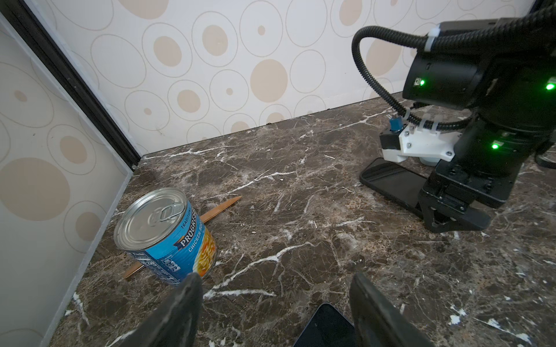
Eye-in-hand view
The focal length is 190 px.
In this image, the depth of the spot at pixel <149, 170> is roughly 0.497 m.
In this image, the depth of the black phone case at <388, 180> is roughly 0.356 m.
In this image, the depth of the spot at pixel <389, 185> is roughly 0.349 m.
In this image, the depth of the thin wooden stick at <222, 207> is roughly 0.372 m.
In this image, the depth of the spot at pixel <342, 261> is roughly 0.275 m.
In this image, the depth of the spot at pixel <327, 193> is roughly 0.362 m.
